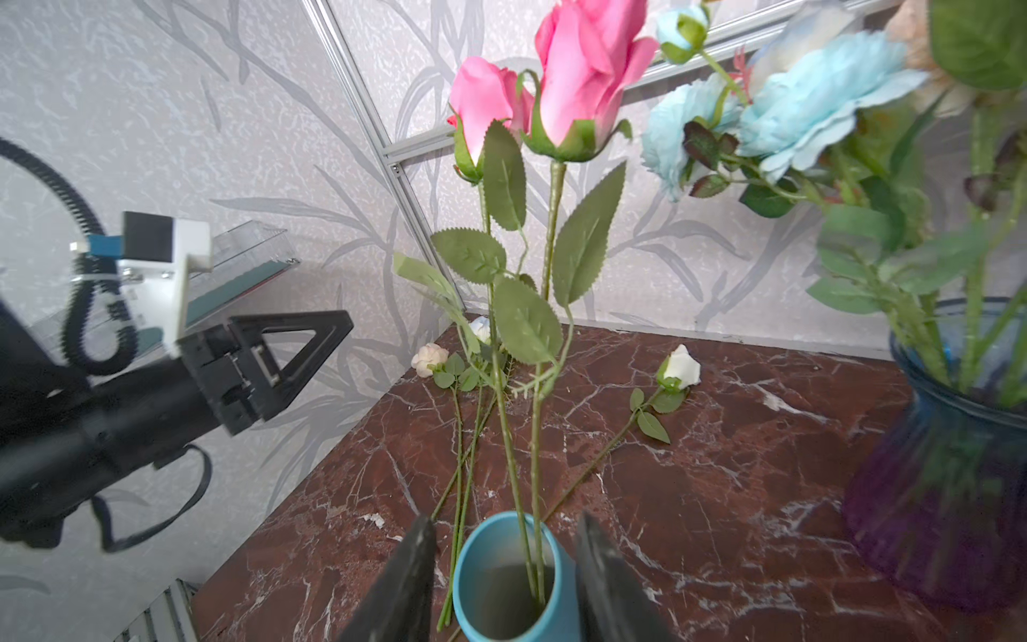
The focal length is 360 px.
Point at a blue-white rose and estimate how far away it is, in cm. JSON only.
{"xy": [800, 114], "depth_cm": 19.0}
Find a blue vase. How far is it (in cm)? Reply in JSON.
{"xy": [490, 585], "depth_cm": 24.7}
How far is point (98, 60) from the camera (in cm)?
49.0
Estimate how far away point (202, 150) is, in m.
0.581
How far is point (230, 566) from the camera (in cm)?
58.4
